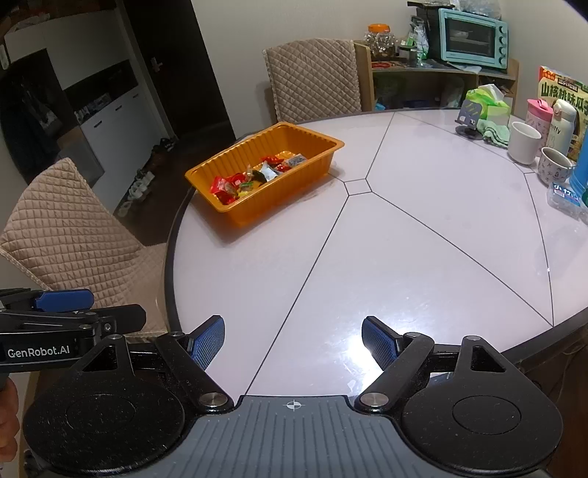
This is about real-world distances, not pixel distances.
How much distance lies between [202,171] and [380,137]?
0.44 metres

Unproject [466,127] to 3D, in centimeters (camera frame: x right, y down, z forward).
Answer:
(49.8, -36.5, 61.3)

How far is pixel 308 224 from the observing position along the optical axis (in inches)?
18.34

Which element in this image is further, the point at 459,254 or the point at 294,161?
the point at 294,161

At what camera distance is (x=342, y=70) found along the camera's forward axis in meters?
1.09

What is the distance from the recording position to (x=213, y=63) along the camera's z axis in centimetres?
122.2

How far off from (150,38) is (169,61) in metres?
0.41

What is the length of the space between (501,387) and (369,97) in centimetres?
132.3

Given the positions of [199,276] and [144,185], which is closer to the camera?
[199,276]

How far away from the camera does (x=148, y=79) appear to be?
93.79 inches

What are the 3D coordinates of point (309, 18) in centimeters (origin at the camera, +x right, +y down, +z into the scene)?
(8.2, -123.3, 104.7)

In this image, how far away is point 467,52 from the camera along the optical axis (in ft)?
2.94

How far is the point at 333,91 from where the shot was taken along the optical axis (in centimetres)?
117.4

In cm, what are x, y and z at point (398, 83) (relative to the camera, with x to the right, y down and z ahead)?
(62.2, -100.7, 131.1)

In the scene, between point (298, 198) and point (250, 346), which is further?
point (298, 198)

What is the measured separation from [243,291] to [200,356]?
0.994 feet

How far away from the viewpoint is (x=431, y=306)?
32.4 cm

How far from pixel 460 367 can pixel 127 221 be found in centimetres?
243.8

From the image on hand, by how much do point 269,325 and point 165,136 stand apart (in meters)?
3.32

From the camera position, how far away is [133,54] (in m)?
2.07

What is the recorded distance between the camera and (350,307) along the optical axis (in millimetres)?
350

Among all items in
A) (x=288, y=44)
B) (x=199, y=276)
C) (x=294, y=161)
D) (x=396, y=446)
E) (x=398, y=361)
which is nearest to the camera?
(x=396, y=446)

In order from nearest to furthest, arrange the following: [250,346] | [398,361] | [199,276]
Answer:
1. [398,361]
2. [250,346]
3. [199,276]
